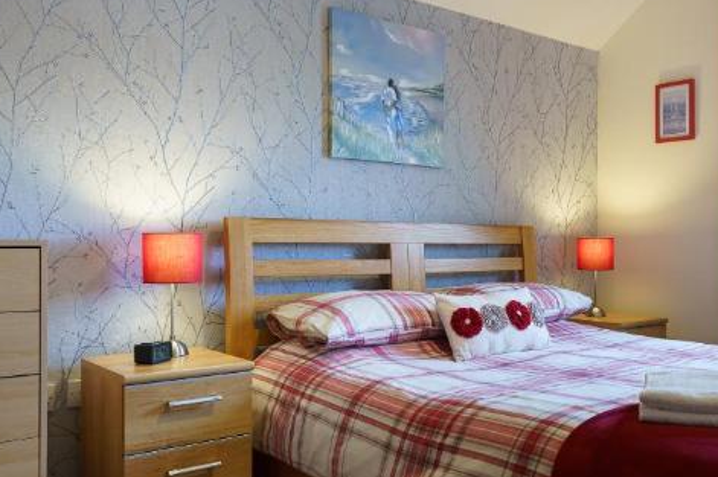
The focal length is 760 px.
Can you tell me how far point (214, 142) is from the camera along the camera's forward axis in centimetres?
325

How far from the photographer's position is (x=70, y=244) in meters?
2.93

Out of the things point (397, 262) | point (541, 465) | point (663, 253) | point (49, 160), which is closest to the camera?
point (541, 465)

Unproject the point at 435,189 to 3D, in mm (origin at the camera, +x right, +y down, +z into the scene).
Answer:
(412, -261, 3992)

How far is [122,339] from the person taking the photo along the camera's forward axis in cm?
305

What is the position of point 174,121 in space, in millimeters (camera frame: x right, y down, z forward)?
(-738, -482, 3147)

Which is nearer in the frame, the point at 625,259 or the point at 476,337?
the point at 476,337

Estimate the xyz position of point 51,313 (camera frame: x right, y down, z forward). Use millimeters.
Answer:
(-1114, 267, 2902)

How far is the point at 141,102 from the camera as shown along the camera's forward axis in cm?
307

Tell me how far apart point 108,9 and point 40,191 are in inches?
29.3

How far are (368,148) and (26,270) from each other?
1808 millimetres

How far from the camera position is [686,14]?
13.9ft

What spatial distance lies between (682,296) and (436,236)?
1580mm

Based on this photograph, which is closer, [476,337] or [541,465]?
[541,465]

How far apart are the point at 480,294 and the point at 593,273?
1.76 meters

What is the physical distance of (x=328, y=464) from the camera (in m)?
2.44

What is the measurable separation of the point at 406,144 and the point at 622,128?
1622 millimetres

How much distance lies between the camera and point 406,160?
3839 millimetres

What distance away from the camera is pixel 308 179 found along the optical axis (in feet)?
11.6

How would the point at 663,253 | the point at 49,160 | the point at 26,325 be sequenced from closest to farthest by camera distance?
the point at 26,325
the point at 49,160
the point at 663,253

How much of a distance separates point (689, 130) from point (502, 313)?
1.93 m

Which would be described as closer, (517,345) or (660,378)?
(660,378)

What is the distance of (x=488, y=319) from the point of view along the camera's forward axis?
3.08 metres
